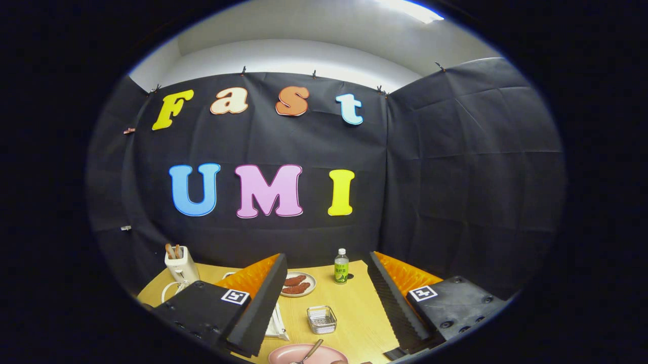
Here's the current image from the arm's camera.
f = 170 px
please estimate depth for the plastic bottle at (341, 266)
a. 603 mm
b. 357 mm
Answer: a
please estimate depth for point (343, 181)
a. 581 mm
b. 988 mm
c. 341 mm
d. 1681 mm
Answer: b
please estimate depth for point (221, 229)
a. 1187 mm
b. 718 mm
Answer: b
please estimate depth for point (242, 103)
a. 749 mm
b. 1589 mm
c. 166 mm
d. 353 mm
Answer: a
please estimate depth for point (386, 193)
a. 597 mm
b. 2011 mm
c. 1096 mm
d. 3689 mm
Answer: c
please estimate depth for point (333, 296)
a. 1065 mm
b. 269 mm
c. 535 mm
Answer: c
